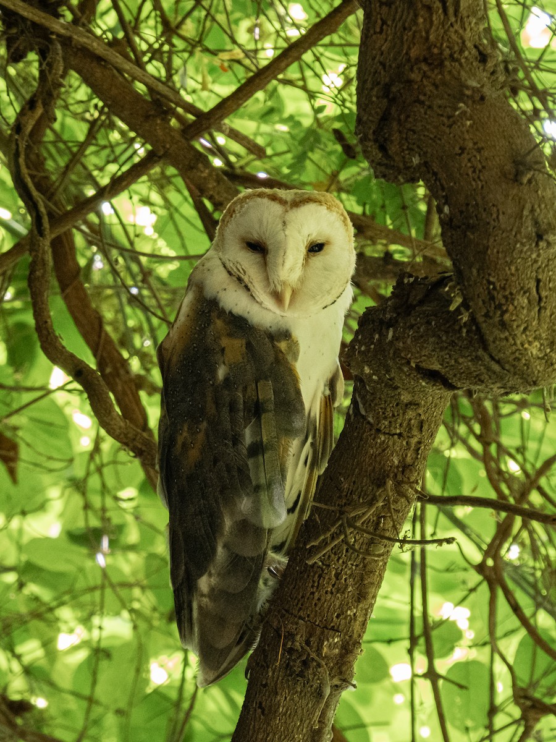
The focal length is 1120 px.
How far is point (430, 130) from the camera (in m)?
0.615
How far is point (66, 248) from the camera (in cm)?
94.3
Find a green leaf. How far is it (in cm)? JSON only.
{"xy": [466, 694], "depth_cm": 96.2}
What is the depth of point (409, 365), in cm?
64.2
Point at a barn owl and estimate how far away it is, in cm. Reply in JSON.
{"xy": [249, 408], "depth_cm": 76.0}
